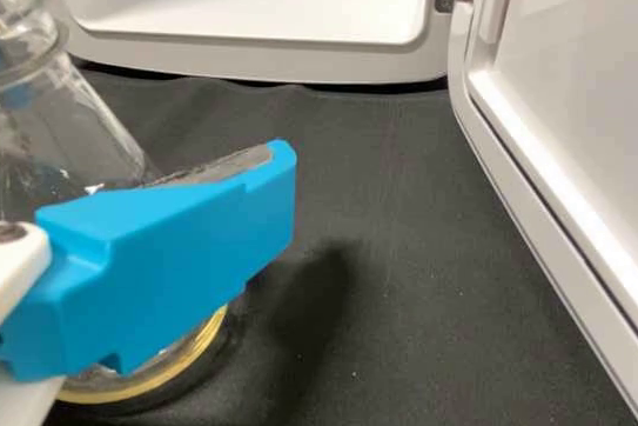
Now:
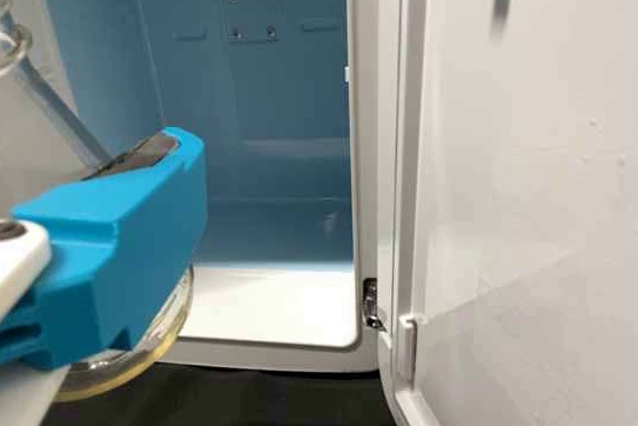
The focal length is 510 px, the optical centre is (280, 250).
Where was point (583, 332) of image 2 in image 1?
out of view
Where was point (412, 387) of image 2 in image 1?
[494, 62]
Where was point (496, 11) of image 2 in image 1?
out of view
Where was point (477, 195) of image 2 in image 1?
out of view
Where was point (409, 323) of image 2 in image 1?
out of view
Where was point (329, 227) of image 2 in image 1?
out of view
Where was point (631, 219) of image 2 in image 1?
out of view
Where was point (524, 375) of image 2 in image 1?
out of view
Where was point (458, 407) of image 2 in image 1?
[568, 36]
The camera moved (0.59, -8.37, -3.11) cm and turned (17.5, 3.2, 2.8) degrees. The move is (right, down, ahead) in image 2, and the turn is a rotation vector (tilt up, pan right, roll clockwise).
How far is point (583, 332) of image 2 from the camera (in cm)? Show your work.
Match in image 1: out of view, so can't triangulate
Depth ≈ 12.8 cm
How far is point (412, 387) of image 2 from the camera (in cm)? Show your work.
Match in image 1: (494, 62)
Lens distortion: small
Corrected for the turn = (494, 62) rotated by (-17.5, -3.2, -2.8) degrees = (444, 219)
Shift in y = 219 - 387 = -168 px
Pixels from centre = 219 - 250 = -31 px
Depth = (focal length × move down - pixels from centre × move ahead) / shift = (510 × (-8.37) - (-31) × (-3.11)) / (-168) = (-4268.7 - 96.41) / (-168) = -4365.11 / (-168) = 26.0 cm
